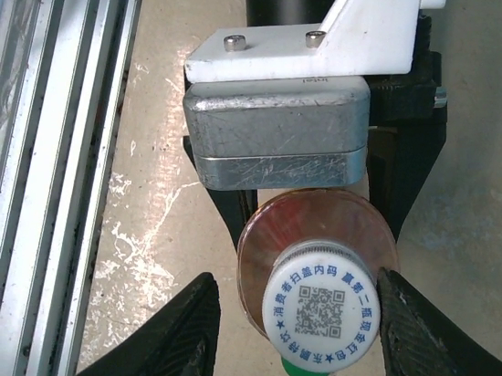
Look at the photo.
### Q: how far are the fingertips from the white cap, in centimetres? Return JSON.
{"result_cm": 1}

